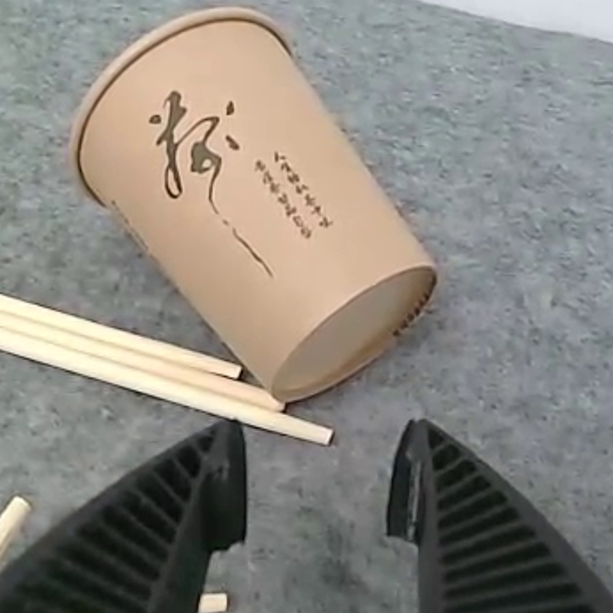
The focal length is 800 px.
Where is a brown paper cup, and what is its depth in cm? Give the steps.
Location: (206, 139)
Edges: (137, 43), (355, 369)
Size in pixels = sqrt((355 - 137)**2 + (369 - 43)**2) = 392 px
Physical size ~ 10.3 cm
Distance from the camera = focal length * physical size / size in pixels = 800 * 10.3 / 392 = 21.0 cm
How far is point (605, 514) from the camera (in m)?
0.211
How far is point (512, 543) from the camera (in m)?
0.102
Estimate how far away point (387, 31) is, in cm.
34.3
